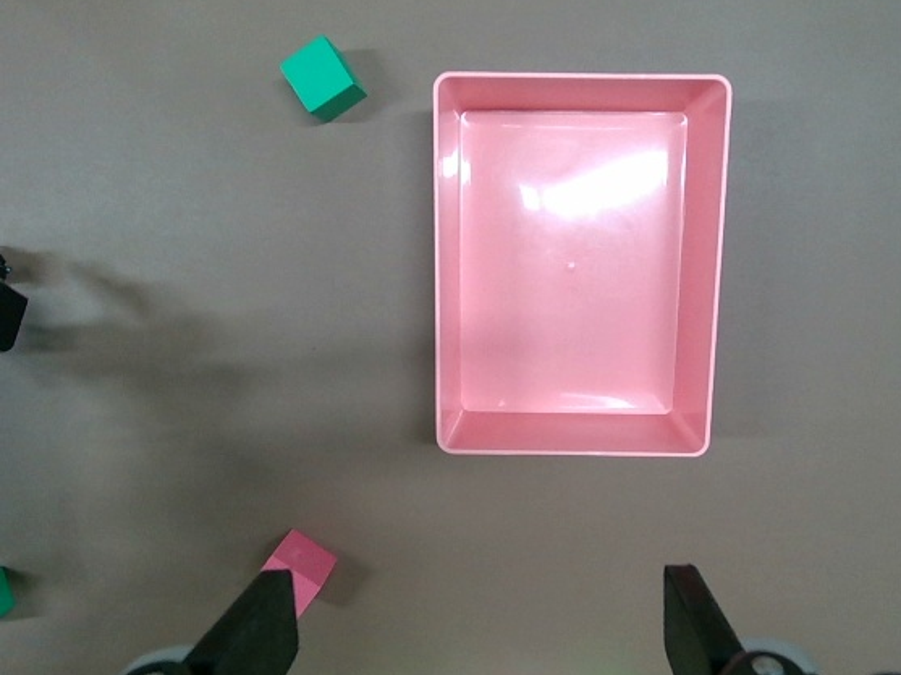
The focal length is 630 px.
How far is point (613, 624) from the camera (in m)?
0.70
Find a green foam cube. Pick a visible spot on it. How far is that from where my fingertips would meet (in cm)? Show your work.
Where the fingertips would meet: at (480, 575), depth ≈ 16.4 cm
Green foam cube: at (321, 78), depth ≈ 55.1 cm
Ahead = object depth - fingertip depth = 55.1 - 16.4 = 38.7 cm
Right of the fingertips ≈ -16.7 cm
Down from the fingertips ≈ -29.8 cm
Straight-line distance = √(ahead² + right² + down²) = √(38.7² + (-16.7)² + (-29.8)²) = 51.6 cm
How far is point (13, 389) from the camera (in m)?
0.66
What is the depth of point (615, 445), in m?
0.57
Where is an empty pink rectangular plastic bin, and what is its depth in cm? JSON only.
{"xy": [576, 264], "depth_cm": 62.2}
